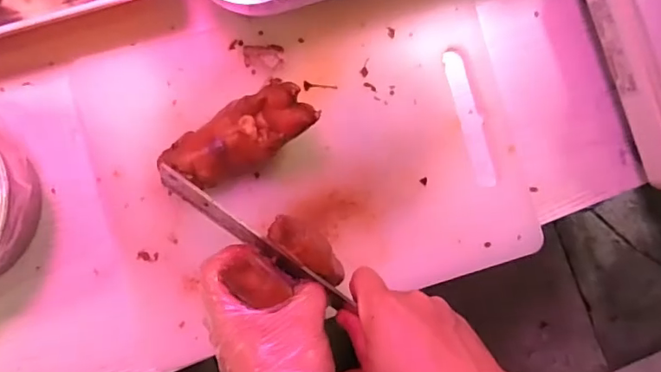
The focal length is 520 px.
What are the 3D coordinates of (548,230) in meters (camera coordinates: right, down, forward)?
(0.610, 0.123, 1.445)

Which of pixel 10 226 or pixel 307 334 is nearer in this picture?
pixel 307 334

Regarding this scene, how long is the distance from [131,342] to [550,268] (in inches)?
48.88

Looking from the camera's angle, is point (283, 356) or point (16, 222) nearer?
point (283, 356)

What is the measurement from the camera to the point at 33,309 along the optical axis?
1.590 feet

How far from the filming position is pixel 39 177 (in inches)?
19.20

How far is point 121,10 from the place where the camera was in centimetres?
49.4

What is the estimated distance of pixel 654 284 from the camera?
56.69 inches

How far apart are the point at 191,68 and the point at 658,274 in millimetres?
1462

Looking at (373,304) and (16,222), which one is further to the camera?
(16,222)

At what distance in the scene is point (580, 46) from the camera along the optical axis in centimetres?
54.7

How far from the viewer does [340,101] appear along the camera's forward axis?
50.8 cm

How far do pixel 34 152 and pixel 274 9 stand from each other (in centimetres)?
26.9

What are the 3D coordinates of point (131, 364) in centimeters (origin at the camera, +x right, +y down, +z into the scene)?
(-18.6, 16.7, 48.5)

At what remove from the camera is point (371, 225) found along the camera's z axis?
508mm

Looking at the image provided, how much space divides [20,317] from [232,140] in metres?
0.267

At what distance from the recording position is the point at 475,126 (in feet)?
1.732

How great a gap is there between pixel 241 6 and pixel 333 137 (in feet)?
0.514

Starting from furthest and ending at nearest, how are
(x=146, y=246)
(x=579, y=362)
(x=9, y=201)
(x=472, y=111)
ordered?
(x=579, y=362) → (x=472, y=111) → (x=146, y=246) → (x=9, y=201)

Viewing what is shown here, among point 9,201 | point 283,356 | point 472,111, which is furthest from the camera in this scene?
point 472,111

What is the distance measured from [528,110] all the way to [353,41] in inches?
7.67

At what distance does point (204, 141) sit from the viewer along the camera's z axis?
0.448 metres

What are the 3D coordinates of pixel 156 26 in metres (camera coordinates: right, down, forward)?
(-0.170, -0.156, 0.500)
